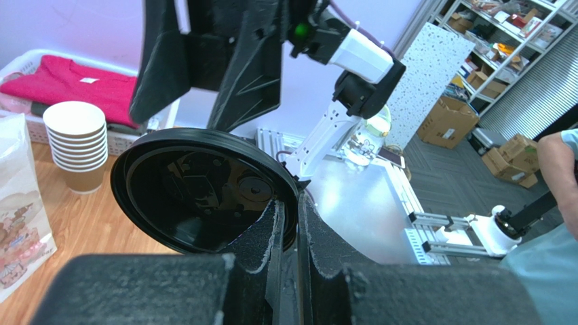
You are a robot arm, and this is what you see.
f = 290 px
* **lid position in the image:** (197,196)
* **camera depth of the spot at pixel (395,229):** 91 centimetres.
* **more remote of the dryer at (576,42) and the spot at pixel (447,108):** Dryer not found.
